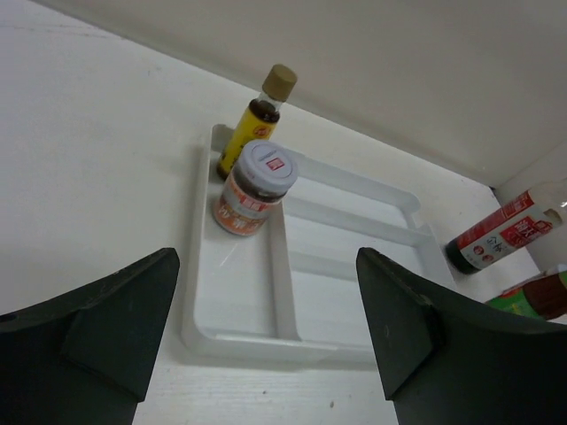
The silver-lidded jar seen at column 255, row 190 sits 33.4 centimeters from the camera.
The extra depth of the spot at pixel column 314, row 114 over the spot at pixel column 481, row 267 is 10.3 centimeters.
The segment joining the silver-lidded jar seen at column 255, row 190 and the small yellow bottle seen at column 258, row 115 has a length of 8.7 centimeters.
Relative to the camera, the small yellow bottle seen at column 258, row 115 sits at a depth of 36.3 centimeters.
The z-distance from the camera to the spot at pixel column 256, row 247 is 39.4 centimeters.
